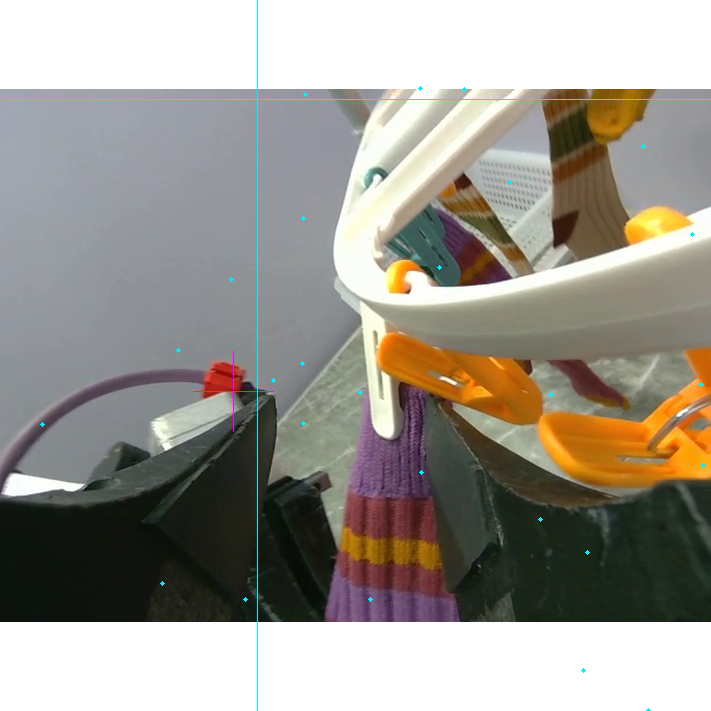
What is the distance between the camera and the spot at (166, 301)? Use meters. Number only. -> 0.687
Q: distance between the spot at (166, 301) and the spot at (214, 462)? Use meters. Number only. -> 0.669
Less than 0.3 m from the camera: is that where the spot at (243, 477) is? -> Yes
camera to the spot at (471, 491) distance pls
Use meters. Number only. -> 0.079
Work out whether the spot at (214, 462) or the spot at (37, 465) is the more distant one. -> spot at (37, 465)
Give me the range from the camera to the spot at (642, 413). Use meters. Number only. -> 0.459
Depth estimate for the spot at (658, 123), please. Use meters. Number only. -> 0.506
